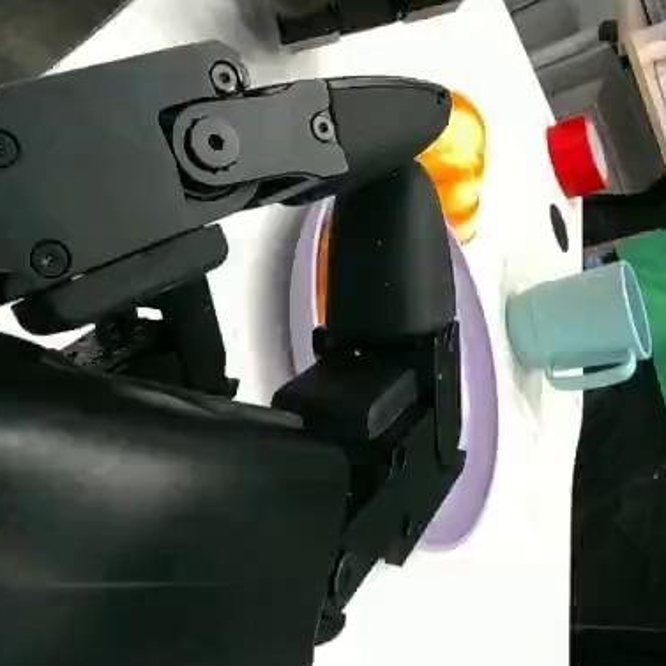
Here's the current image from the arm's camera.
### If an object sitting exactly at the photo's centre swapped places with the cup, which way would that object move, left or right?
right

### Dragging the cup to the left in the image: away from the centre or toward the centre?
toward the centre

